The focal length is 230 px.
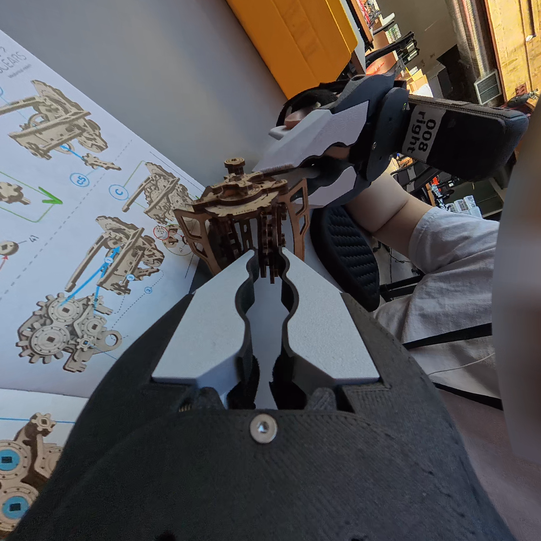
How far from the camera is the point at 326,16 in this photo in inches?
11.09

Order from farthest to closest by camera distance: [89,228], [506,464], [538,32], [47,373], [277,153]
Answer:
[538,32]
[506,464]
[277,153]
[89,228]
[47,373]

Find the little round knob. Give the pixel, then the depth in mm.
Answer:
(235, 165), 134 mm

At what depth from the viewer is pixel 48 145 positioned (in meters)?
0.12

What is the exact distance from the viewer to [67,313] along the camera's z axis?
4.04 inches

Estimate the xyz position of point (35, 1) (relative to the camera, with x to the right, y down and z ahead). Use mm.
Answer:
(-137, -157, 132)

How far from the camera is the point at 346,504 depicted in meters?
0.04

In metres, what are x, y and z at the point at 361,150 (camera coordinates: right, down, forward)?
(0.079, -0.103, 0.196)

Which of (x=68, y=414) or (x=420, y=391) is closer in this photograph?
(x=420, y=391)

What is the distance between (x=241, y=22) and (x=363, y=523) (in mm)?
480

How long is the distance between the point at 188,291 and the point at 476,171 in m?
0.22

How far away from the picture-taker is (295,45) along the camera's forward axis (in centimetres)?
31.3

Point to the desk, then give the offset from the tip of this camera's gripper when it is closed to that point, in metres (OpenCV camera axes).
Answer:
(175,88), offset (-0.081, -0.142, 0.042)

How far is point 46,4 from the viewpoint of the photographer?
136mm

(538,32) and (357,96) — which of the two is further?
(538,32)

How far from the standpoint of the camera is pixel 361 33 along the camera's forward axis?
1915mm

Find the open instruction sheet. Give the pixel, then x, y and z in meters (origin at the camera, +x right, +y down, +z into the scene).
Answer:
(88, 219), at (-0.097, -0.027, 0.120)

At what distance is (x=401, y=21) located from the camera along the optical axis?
455.1 centimetres

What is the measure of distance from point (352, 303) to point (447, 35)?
7.55 m

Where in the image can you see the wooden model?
[248, 216]

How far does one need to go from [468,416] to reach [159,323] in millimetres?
347
